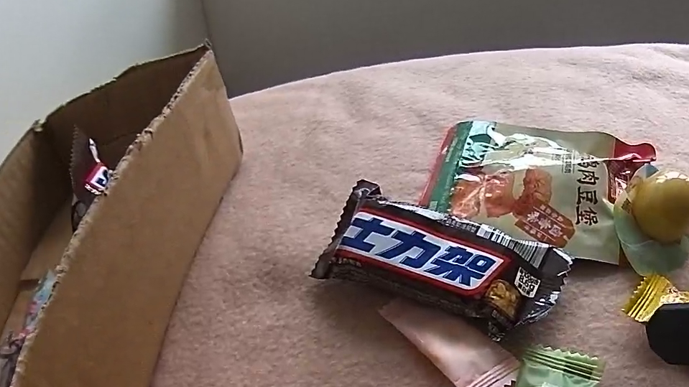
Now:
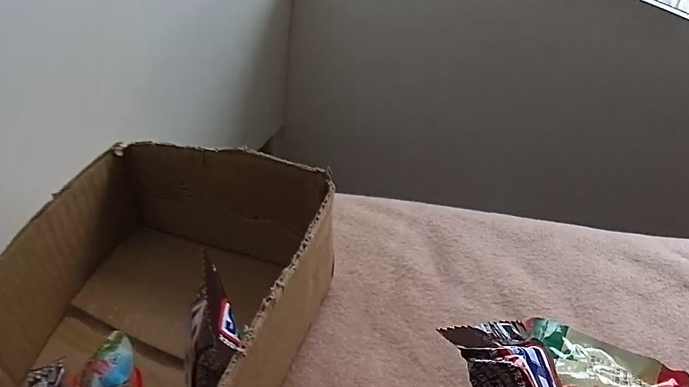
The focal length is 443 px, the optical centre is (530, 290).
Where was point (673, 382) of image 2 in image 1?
[633, 155]
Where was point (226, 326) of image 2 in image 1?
[97, 181]
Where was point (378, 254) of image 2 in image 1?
[290, 121]
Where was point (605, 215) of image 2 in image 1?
hidden
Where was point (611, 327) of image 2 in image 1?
[549, 119]
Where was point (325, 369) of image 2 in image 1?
[235, 230]
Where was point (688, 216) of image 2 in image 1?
hidden
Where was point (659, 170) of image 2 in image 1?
[609, 19]
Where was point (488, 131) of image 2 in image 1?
[422, 23]
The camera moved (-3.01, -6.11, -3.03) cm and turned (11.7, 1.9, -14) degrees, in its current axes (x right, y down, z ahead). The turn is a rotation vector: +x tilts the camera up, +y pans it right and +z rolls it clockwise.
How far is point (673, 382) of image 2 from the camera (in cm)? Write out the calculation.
In image 1: (633, 155)
Lens distortion: too large to triangulate
Estimated depth ≈ 23.4 cm
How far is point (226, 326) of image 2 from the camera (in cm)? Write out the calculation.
In image 1: (97, 181)
Lens distortion: too large to triangulate
Estimated depth ≈ 12.0 cm
